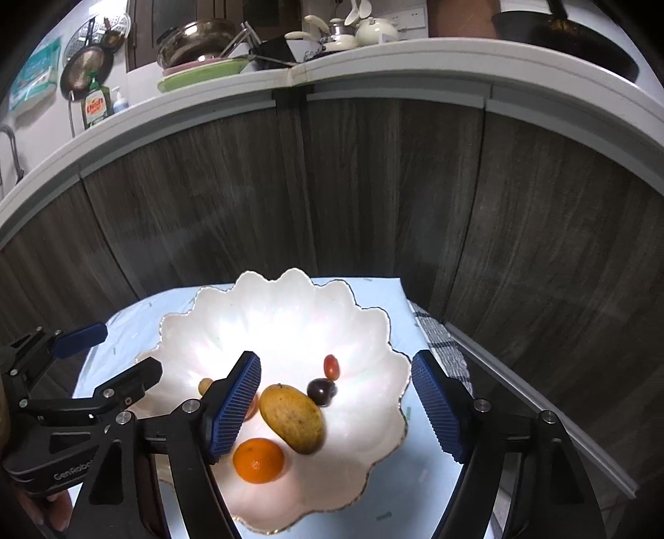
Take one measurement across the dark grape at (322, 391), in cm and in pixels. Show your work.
Actual span ≈ 2.7 cm
Opposite edges: (311, 380), (331, 399)
Apparent span = √((331 - 311)² + (399 - 380)²) = 28 px
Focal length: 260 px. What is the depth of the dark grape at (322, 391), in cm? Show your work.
Distance = focal length × actual span / apparent span = 260 × 2.7 / 28 = 25.1 cm
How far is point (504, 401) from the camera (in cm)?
32.1
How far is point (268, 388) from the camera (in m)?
0.224
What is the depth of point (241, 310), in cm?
31.0
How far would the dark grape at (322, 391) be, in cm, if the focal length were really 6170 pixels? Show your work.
Distance = focal length × actual span / apparent span = 6170 × 2.7 / 28 = 595.0 cm
